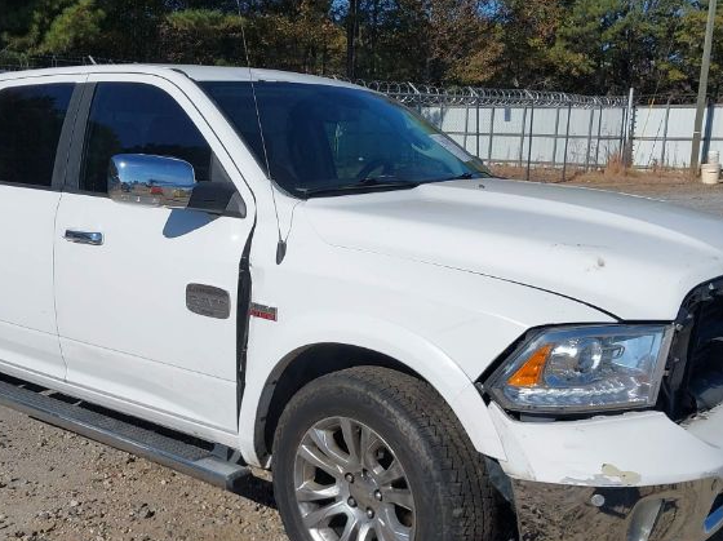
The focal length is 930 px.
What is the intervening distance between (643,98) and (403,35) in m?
14.0

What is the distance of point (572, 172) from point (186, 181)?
95.6ft

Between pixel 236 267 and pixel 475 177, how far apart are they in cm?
153

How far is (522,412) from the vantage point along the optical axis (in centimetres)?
293

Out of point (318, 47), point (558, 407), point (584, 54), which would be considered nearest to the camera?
point (558, 407)

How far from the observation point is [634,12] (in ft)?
169

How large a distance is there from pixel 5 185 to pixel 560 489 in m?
3.17

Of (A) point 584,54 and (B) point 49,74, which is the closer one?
(B) point 49,74

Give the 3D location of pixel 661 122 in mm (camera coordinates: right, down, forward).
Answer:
(10524, -5191, 33608)

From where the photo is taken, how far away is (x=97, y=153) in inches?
169

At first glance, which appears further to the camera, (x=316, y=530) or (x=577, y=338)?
(x=316, y=530)

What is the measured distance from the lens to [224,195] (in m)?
3.65

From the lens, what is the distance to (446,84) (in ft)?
152

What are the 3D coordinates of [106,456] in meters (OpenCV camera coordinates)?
(-1.37, 1.00, 4.86)

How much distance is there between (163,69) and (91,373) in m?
1.44

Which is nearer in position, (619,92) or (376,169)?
(376,169)

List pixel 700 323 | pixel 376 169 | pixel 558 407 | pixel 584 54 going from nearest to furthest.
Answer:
pixel 558 407 → pixel 700 323 → pixel 376 169 → pixel 584 54

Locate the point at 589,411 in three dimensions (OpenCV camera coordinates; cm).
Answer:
(71, 44, 292)

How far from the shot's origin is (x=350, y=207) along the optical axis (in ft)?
11.8

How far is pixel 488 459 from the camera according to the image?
301 cm

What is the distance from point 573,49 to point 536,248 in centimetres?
5178

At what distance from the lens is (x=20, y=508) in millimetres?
4202

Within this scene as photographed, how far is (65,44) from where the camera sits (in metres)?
26.7
